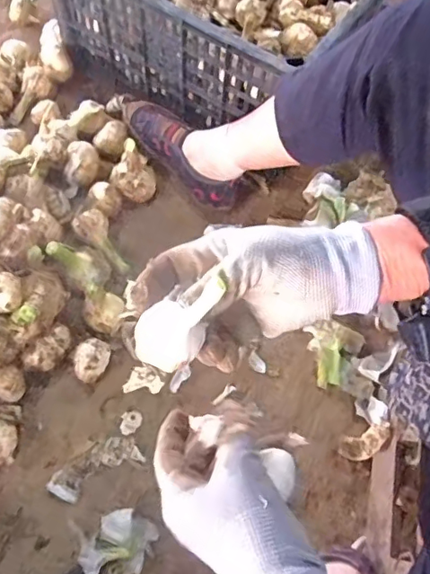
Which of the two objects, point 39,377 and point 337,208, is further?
point 337,208

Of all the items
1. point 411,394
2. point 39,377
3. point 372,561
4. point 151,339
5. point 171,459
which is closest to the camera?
point 151,339

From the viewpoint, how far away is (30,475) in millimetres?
641

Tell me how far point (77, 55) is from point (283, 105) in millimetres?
427

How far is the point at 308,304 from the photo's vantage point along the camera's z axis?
34.8 centimetres

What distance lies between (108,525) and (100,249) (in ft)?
1.118

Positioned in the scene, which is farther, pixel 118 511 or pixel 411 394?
pixel 118 511

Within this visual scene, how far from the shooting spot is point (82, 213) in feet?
2.363

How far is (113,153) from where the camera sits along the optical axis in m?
0.793

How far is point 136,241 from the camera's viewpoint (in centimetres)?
76.5

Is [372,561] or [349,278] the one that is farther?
[372,561]

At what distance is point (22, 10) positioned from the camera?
2.966 ft

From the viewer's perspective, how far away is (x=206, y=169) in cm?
74.3

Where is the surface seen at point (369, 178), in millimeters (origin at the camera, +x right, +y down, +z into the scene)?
(239, -170, 813)

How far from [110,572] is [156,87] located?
0.666 m

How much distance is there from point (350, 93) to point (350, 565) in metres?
0.474

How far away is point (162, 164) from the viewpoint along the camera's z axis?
0.806 metres

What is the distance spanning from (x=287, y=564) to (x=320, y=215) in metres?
0.555

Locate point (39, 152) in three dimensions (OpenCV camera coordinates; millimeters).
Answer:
(-247, -191, 734)

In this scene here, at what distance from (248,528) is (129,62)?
721 mm

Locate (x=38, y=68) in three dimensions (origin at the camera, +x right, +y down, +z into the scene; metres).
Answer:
(-0.287, -0.355, 0.837)

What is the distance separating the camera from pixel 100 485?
63.3 cm

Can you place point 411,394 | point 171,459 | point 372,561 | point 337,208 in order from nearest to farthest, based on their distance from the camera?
point 171,459 → point 411,394 → point 372,561 → point 337,208
